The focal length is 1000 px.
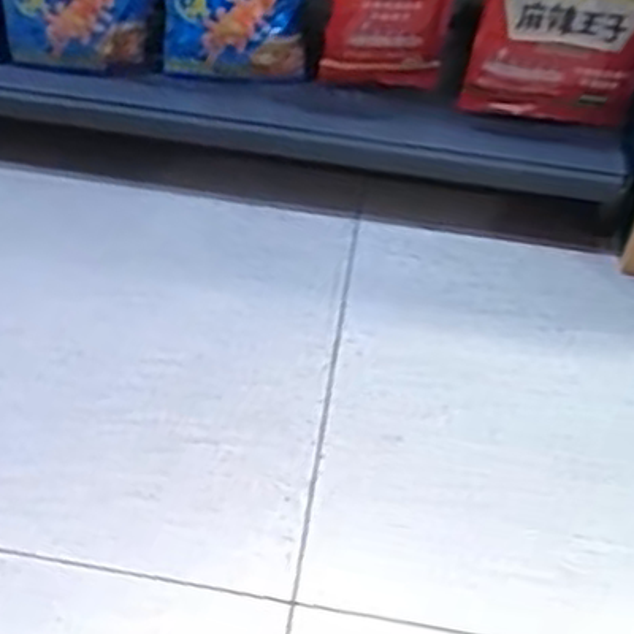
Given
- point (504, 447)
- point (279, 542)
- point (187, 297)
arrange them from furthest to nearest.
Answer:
1. point (187, 297)
2. point (504, 447)
3. point (279, 542)

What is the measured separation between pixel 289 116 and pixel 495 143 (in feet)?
0.894

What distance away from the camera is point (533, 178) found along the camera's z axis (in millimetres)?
1294

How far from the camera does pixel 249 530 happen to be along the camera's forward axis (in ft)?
3.405

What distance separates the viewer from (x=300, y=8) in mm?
1362

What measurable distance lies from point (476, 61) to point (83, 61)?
1.717 feet

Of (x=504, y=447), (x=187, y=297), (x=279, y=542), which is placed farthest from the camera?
(x=187, y=297)

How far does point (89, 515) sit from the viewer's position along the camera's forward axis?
40.58 inches

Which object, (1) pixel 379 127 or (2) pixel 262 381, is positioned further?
(1) pixel 379 127

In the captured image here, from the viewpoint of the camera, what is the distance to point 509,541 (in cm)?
107.0

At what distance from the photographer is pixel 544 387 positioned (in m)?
1.189

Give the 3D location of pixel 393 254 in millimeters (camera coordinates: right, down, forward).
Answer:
(103, -84, 1340)

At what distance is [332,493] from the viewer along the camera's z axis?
3.570 ft

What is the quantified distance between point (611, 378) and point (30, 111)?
835 mm

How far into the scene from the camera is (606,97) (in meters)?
1.288

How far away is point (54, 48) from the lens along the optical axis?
131.6cm

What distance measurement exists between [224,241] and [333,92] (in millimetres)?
254

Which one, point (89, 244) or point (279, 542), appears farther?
point (89, 244)

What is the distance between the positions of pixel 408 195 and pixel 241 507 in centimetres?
51.2

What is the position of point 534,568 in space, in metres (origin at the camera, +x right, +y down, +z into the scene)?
(0.224, 0.259, 1.051)

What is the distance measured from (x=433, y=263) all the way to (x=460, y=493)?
350mm

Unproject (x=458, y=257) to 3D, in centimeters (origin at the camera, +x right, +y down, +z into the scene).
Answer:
(18.9, -8.0, 134.0)

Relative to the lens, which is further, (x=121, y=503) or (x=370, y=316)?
(x=370, y=316)
